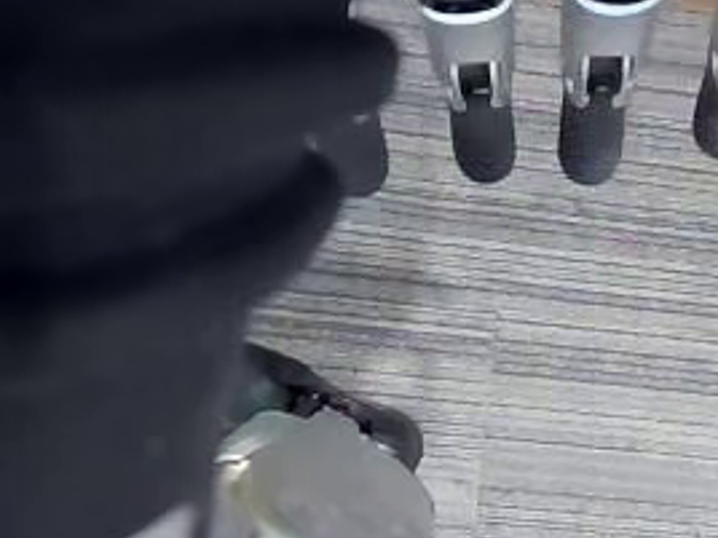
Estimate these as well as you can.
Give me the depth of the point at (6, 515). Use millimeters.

68 mm

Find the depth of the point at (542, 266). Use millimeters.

656 mm

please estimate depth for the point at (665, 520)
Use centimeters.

63.2 cm

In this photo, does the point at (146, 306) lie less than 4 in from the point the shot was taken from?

yes

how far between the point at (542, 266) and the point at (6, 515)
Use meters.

0.613 m

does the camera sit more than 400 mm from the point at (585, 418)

yes

